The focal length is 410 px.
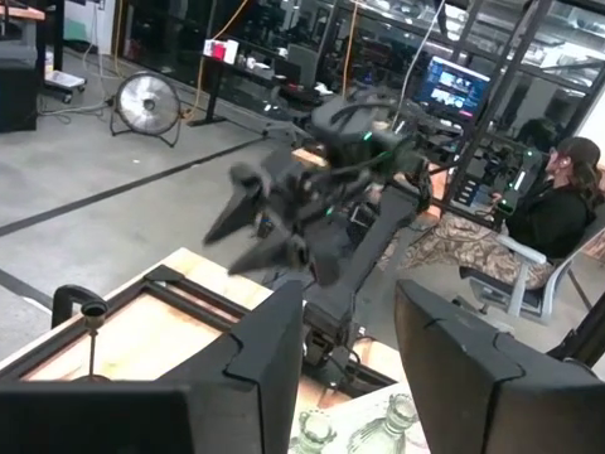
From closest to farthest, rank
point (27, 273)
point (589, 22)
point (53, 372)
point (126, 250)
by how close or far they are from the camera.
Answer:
point (53, 372) < point (27, 273) < point (126, 250) < point (589, 22)

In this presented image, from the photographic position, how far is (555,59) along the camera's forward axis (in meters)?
4.10

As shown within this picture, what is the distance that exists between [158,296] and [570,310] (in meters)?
3.70

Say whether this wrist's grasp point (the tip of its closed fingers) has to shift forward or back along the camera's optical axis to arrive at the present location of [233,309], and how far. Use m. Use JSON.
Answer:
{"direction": "forward", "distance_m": 0.758}

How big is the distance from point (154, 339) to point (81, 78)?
479.2 centimetres

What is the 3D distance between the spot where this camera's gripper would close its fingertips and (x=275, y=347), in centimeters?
4.4

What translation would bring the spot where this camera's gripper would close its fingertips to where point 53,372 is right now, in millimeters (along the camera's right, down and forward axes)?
(-394, 203, 518)

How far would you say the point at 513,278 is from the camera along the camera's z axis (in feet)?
7.18

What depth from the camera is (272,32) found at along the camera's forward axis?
471.2cm

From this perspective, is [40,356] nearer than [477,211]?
Yes

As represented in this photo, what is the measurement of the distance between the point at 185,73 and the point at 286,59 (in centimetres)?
146.3

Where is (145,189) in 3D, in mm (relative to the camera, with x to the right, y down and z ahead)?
(-1198, -283, 3153)

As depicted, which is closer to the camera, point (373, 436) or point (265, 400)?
point (265, 400)

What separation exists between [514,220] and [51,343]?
214.1 cm

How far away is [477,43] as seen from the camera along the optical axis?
4037mm

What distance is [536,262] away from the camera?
6.802ft

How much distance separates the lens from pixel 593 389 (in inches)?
1.59

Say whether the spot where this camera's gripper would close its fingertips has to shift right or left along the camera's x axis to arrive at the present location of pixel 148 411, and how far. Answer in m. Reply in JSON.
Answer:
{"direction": "left", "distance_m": 0.027}

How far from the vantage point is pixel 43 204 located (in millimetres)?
2580

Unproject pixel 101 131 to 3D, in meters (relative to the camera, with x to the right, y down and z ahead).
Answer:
(-1.896, -0.898, 3.899)

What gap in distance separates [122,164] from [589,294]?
14.693 feet

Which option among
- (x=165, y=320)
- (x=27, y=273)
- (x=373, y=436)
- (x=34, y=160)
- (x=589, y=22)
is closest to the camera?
(x=373, y=436)

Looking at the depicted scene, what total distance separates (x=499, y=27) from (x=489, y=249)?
280.4cm

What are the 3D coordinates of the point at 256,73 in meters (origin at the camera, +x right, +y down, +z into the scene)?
(-0.521, -1.746, 4.684)

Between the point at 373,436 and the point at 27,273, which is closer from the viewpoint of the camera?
the point at 373,436

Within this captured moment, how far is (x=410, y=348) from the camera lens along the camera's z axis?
3.61 inches

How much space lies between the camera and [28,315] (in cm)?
179.3
